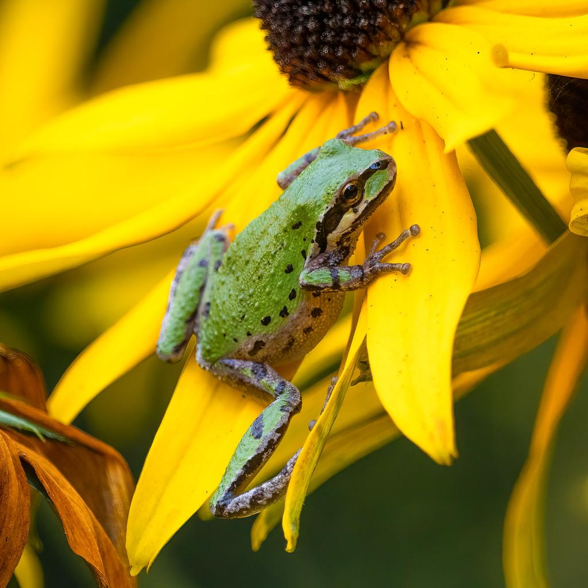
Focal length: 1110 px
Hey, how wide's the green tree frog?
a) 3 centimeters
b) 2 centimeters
b) 2 centimeters

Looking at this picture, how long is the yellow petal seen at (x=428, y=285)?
4 centimeters.

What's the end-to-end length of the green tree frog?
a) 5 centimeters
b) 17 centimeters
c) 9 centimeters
a) 5 centimeters

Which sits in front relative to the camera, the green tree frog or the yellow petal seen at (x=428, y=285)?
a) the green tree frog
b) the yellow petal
b) the yellow petal

